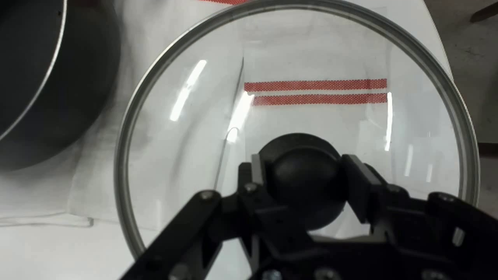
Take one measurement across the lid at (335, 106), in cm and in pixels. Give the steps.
Physical span ≈ 22.9 cm
Edge pixels: (118, 140), (455, 88)
Span in pixels = √((455 − 118)² + (140 − 88)²) = 341 px
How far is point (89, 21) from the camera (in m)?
0.227
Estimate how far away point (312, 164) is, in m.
0.152
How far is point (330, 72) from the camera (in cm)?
29.0
